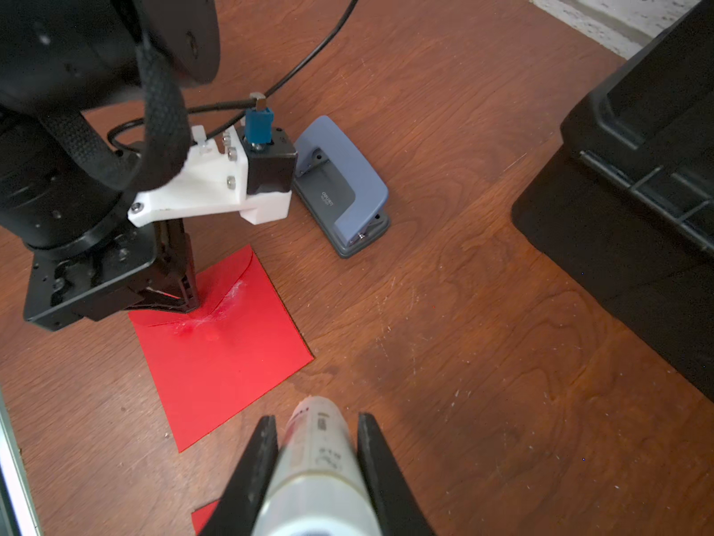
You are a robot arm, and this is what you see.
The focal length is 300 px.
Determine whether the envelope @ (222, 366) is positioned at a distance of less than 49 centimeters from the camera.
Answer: yes
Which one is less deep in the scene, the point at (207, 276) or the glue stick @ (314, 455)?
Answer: the glue stick @ (314, 455)
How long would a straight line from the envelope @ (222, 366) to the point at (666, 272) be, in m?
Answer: about 0.30 meters
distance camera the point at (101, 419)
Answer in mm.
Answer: about 196 millimeters
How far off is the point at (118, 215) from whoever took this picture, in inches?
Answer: about 5 inches
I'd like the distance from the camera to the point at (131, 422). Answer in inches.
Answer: about 8 inches
